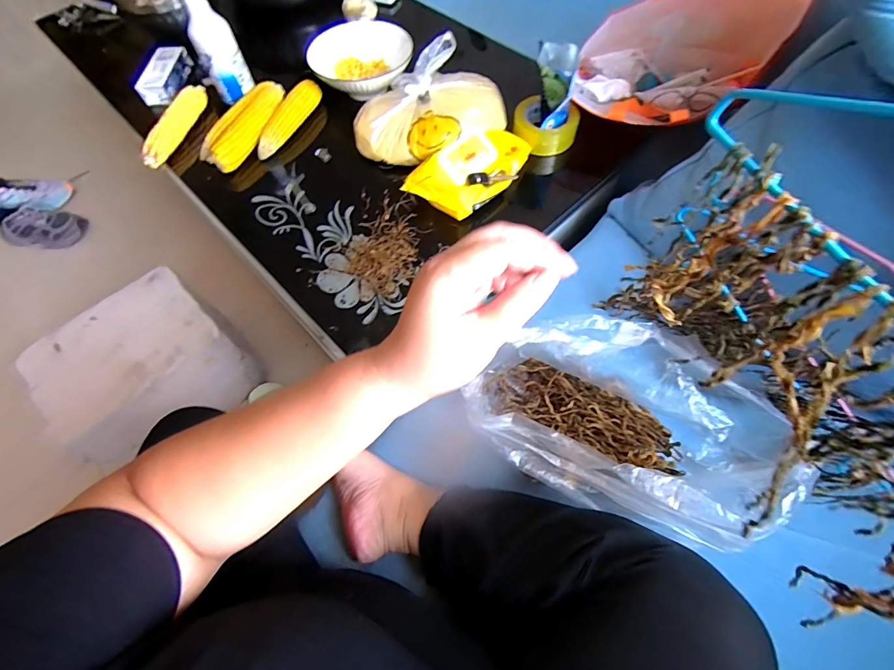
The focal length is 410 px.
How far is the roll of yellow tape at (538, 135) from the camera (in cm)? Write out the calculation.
Opposite edges: (512, 124), (579, 124)
Physical span: about 11.6 cm
Span in the image = 579 - 512 = 67 px
Depth = focal length * physical span / span in the image = 410 * 11.6 / 67 = 71.0 cm
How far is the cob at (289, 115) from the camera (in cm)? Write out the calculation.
Opposite edges: (318, 84), (257, 155)
Physical span: about 16.8 cm
Span in the image = sqrt((318 - 257)^2 + (155 - 84)^2) = 94 px
Depth = focal length * physical span / span in the image = 410 * 16.8 / 94 = 73.3 cm
